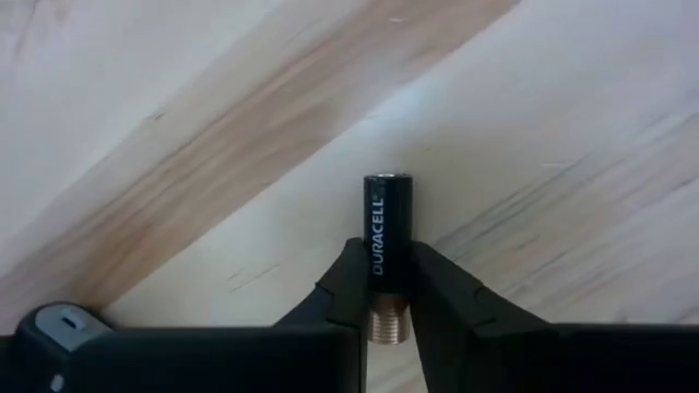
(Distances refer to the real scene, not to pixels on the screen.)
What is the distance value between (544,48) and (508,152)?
1.15 inches

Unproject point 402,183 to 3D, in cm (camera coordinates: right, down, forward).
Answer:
(1.3, -0.4, 9.6)

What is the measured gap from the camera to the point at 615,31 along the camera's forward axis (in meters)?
0.093

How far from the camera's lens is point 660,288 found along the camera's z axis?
0.100 m

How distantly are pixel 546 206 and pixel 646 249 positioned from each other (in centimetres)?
3.0

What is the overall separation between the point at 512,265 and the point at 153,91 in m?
0.126

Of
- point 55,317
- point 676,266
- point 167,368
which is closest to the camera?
point 167,368

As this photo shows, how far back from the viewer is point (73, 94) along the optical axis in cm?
11.9

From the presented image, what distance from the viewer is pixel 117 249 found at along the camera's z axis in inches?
4.94

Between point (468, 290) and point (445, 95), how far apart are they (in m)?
0.057

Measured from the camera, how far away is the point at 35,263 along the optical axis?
0.432 ft

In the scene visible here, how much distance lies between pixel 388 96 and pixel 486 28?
32 millimetres

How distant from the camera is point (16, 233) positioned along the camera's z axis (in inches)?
5.16

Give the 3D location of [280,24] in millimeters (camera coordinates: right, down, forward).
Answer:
(-22, -53, 106)

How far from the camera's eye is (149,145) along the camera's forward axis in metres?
0.118

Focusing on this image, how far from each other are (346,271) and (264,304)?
0.049 m

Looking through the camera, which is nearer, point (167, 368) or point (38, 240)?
point (167, 368)

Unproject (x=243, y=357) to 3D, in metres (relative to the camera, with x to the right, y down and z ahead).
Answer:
(-0.011, 0.016, 0.035)

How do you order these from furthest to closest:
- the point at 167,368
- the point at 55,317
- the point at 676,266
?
the point at 55,317
the point at 676,266
the point at 167,368

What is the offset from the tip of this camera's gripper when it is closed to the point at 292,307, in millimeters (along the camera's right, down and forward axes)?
(-31, 17, 9)

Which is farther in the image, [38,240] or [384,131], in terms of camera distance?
[38,240]

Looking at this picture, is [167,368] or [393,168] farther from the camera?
[393,168]

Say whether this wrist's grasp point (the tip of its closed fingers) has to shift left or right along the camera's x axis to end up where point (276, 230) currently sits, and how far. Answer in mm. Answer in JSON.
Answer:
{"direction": "left", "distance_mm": 35}

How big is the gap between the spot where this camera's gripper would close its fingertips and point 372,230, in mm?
16

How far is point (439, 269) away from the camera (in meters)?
0.085

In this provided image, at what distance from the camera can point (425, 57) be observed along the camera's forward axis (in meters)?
0.101

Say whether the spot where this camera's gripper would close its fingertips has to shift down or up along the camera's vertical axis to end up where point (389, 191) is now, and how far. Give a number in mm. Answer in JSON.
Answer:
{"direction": "up", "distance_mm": 21}
